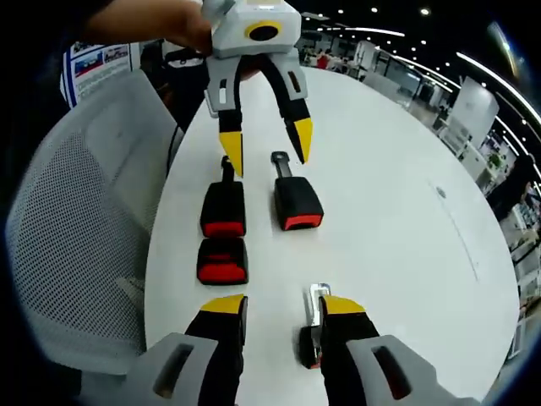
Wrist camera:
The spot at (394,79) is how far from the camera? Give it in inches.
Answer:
120.1
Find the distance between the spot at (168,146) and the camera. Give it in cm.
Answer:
30.2
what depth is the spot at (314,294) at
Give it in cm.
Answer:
17.7
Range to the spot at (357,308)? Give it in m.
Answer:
0.083
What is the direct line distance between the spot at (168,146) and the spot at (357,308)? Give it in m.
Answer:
0.389
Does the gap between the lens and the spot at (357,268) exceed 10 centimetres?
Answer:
yes
